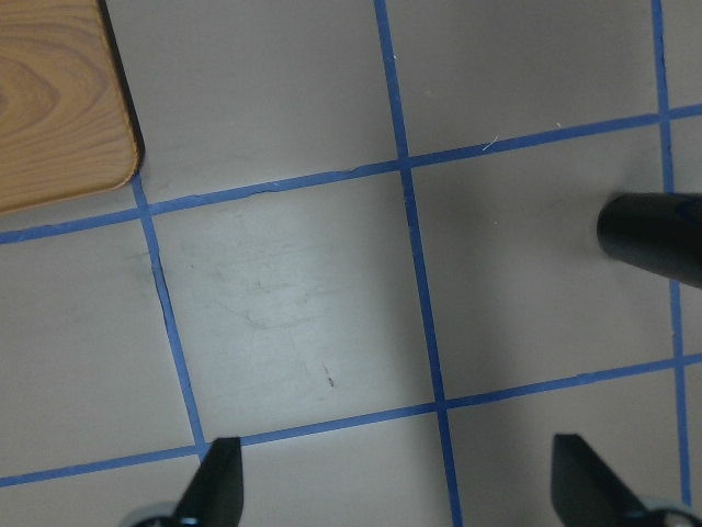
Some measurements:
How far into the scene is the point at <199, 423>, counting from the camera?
0.500 m.
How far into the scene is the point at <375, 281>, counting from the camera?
0.481 m.
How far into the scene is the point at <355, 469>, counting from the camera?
0.513 m.
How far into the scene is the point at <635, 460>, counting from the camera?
0.521 m.
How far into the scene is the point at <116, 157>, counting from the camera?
0.452 m.
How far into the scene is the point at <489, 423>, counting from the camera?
0.510 m.
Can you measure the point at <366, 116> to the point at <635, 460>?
0.440 m.
